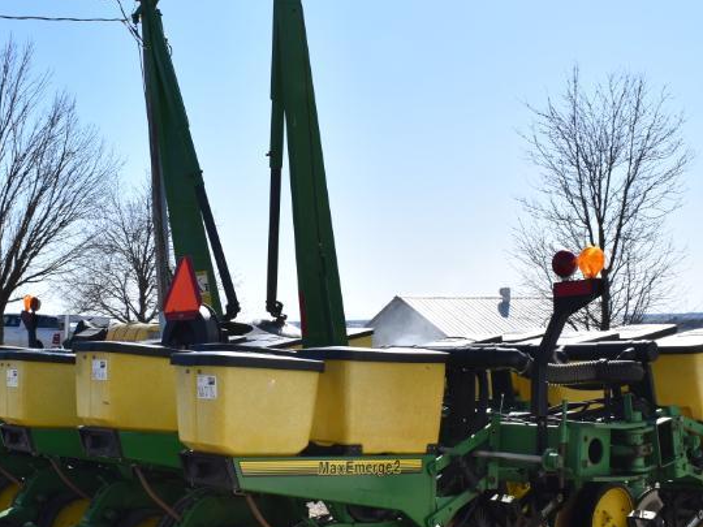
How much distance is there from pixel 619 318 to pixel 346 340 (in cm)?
1252

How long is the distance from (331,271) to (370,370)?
2148 mm

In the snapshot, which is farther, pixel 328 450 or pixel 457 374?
pixel 457 374

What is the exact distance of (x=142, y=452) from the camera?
18.2ft

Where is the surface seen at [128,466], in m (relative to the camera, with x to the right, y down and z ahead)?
(-1.26, 1.15, 6.22)

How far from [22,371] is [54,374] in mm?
172

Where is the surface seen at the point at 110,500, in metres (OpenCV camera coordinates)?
(-1.39, 1.37, 6.34)

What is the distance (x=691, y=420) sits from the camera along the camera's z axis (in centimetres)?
620

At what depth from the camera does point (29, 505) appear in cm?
683

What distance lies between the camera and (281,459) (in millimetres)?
4765

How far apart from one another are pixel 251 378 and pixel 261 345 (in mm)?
1954

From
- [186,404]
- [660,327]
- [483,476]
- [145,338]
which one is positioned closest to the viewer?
[186,404]

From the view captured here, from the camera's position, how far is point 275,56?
7.30 metres

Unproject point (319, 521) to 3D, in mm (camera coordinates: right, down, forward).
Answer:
(-149, 1202, 5159)

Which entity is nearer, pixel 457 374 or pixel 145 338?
pixel 457 374

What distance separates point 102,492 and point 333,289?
1931 millimetres

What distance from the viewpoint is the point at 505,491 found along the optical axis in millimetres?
6290

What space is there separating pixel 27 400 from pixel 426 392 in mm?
2339

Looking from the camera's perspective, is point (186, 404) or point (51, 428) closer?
point (186, 404)

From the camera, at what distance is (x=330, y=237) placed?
7129mm

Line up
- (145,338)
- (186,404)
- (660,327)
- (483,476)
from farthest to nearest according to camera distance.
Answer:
(145,338) > (660,327) > (483,476) > (186,404)

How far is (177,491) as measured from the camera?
21.0 feet

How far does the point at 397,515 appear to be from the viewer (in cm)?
533
